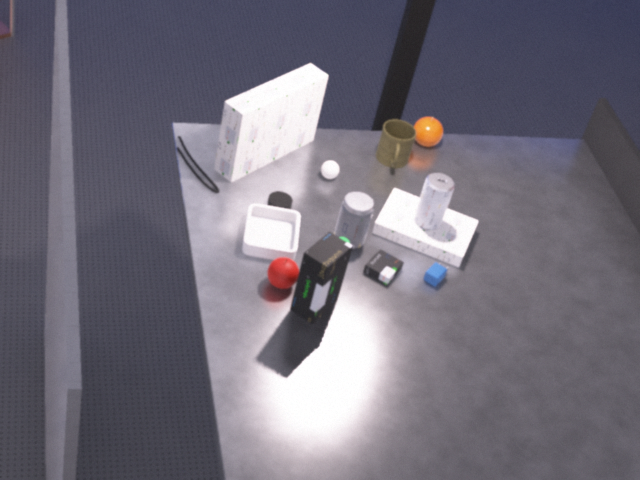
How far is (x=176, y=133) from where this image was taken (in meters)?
2.629

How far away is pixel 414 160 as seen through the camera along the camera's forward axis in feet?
8.969

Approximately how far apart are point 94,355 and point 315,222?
93.1cm

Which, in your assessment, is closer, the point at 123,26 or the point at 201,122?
the point at 201,122

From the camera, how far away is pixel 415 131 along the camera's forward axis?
2.674m

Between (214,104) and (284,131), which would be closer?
(284,131)

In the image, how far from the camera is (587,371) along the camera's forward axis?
7.519 ft

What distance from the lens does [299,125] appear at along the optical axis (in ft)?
8.589

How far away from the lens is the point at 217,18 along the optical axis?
14.854ft

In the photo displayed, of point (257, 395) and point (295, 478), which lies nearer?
point (295, 478)

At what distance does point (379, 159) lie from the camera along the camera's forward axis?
8.848ft

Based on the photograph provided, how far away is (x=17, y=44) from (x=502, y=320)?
8.244 ft

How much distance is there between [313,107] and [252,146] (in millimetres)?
207

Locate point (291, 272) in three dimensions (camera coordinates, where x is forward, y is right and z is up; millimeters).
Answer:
(2264, -60, -68)

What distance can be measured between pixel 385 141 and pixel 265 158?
0.995ft

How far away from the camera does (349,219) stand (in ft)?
7.803

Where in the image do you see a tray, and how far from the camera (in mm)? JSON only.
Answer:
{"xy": [271, 232], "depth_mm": 2423}

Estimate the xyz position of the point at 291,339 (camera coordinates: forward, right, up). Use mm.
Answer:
(2197, -58, -202)
